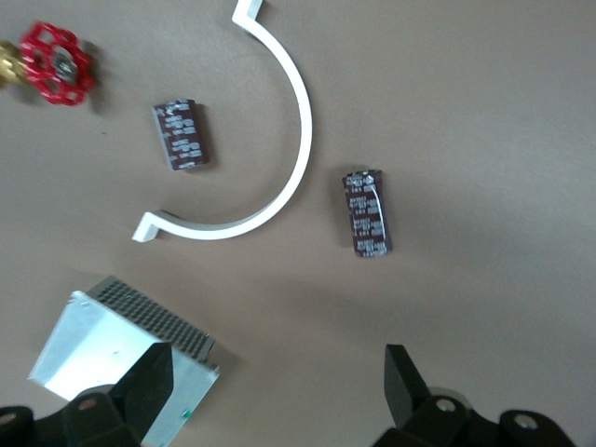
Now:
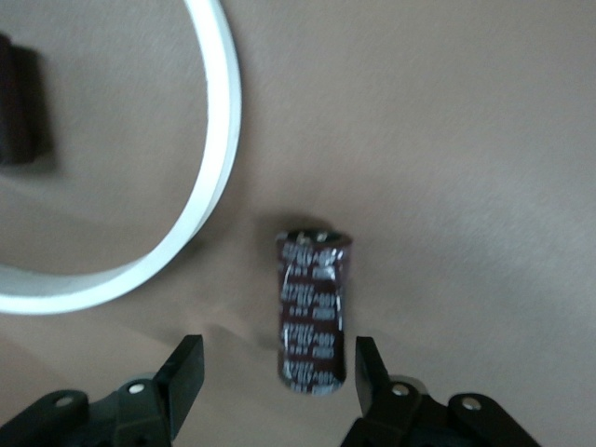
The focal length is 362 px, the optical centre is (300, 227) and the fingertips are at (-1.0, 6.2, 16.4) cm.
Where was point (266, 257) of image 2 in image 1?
[336, 191]
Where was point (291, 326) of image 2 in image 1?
[357, 221]
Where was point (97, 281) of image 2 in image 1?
[246, 220]
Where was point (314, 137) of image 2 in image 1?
[352, 121]
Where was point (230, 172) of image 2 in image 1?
[311, 147]
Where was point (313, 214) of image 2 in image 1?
[358, 163]
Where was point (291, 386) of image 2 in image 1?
[363, 254]
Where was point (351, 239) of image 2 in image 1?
[381, 171]
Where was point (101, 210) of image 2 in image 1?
[244, 183]
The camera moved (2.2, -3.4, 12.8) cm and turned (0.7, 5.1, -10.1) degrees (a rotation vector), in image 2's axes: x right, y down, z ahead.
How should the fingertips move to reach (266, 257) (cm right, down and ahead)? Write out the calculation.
Match in image 1: (336, 191)
Lens distortion: small
Without the rotation = (336, 191) rotated by (-0.7, -5.1, 10.1) degrees = (309, 200)
Shift in y = 200 - 257 = -57 px
Pixels from centre = 200 - 227 = -27 px
Depth = (focal length * move down - pixels from centre * move ahead) / shift = (362 * (-3.4) - (-27) * 12.8) / (-57) = (-1230.8 - (-345.6)) / (-57) = -885.2 / (-57) = 15.5 cm
Right of the camera = (x - centre x) * depth / focal length = (266 - 300) * 15.5 / 362 = -1.5 cm
Down from the camera = (y - centre y) * depth / focal length = (257 - 227) * 15.5 / 362 = 1.3 cm
Offset = (right, down, depth) - fingertips = (-1.5, 1.3, 15.5) - (-1.0, 6.2, 16.4) = (-0.5, -4.9, -0.9) cm
Between the fingers? no
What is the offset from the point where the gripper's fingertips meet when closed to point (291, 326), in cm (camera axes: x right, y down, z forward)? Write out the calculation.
Match in image 1: (357, 221)
Lens distortion: small
Without the rotation = (357, 221) rotated by (-0.7, -5.1, 10.1) degrees = (324, 233)
Shift in y = 233 - 326 = -93 px
Pixels from centre = 233 - 227 = 6 px
Depth = (focal length * move down - pixels from centre * move ahead) / shift = (362 * (-3.4) - 6 * 12.8) / (-93) = (-1230.8 - 76.8) / (-93) = -1307.6 / (-93) = 14.1 cm
Right of the camera = (x - centre x) * depth / focal length = (291 - 300) * 14.1 / 362 = -0.4 cm
Down from the camera = (y - centre y) * depth / focal length = (326 - 227) * 14.1 / 362 = 3.9 cm
Offset = (right, down, depth) - fingertips = (-0.4, 3.9, 14.1) - (-1.0, 6.2, 16.4) = (0.6, -2.3, -2.3) cm
Between the fingers? no
